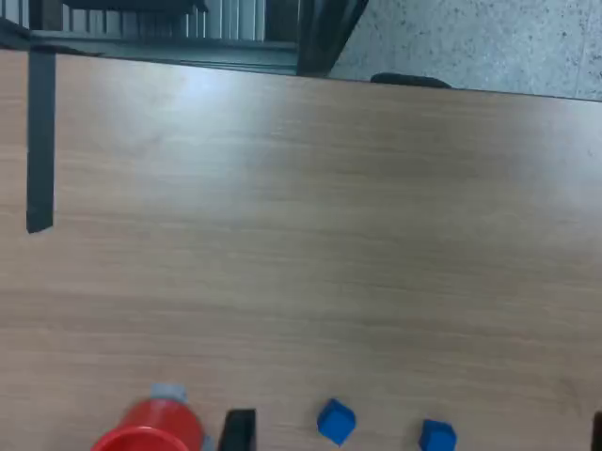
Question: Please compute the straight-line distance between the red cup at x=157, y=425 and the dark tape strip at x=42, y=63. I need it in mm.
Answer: My estimate is 321 mm.

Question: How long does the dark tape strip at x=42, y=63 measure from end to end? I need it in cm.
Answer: I'd guess 15.4 cm.

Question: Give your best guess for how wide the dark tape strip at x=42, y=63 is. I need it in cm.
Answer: Around 2.3 cm across.

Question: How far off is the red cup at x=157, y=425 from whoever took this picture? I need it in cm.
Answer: About 47.8 cm from the camera.

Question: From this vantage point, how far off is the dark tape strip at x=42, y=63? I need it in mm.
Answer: It's 497 mm away.

